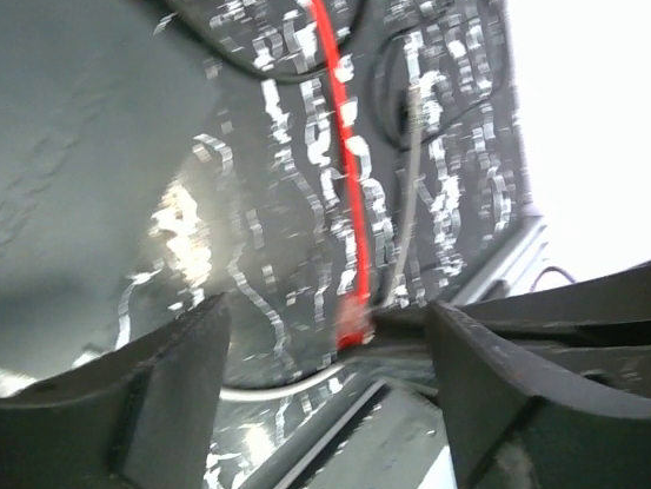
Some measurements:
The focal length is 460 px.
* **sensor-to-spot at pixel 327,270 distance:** 35 cm
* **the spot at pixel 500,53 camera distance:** 59 cm
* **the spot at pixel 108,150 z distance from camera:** 20 cm
